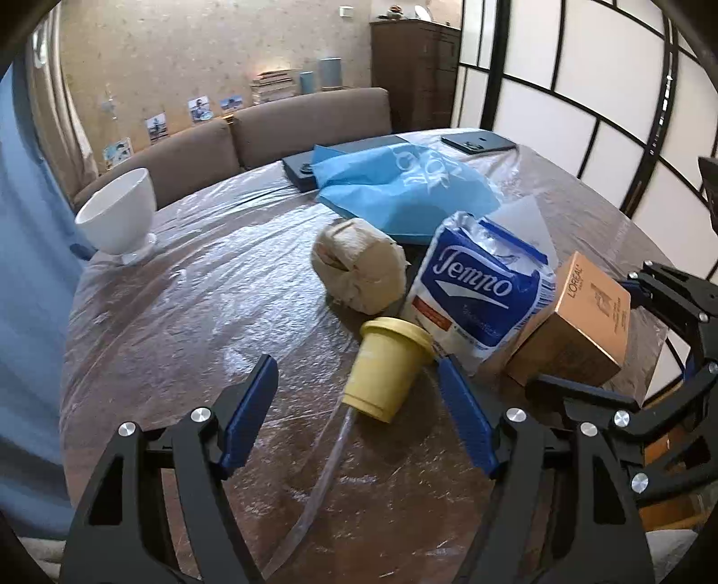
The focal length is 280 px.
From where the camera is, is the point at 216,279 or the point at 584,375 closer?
the point at 584,375

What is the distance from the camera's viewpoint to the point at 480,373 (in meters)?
0.14

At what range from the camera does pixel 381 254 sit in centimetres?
12.7

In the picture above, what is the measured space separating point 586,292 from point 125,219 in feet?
1.03

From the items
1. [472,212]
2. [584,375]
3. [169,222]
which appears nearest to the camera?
[584,375]

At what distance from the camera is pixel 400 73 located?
133.3 cm

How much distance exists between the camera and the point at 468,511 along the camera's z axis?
90 mm

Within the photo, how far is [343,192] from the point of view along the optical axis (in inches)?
6.30

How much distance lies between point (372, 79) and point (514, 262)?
2063 mm

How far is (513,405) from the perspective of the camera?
12.3 cm

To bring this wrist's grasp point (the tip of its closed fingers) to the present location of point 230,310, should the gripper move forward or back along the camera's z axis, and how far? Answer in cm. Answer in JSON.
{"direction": "forward", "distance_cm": 3.5}

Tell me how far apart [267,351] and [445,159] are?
0.17 m

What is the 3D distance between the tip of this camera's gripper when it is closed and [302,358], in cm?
3.3

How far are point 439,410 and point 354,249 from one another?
8.9 cm

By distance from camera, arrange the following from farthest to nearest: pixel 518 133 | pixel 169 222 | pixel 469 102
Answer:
pixel 469 102 → pixel 518 133 → pixel 169 222

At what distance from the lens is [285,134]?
4.110ft

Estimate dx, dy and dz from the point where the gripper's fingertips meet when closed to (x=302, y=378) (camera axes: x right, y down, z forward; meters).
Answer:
(-0.028, 0.009, 0.007)

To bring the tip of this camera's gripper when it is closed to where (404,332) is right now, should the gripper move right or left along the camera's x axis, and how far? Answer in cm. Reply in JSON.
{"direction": "right", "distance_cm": 2.0}

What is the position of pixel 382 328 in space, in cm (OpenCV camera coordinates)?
(1.1, 1.5, 11.8)

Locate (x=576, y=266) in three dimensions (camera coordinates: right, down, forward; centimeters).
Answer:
(11.2, -1.4, 10.7)

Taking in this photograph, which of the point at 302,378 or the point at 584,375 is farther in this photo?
the point at 302,378

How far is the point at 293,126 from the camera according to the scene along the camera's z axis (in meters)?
1.25

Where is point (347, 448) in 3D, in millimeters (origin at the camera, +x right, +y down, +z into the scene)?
(-4, 72, 114)

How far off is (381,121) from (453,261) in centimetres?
171.4

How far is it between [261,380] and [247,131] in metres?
1.47

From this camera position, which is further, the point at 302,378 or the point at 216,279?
the point at 216,279

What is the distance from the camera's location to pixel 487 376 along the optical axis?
0.14 metres
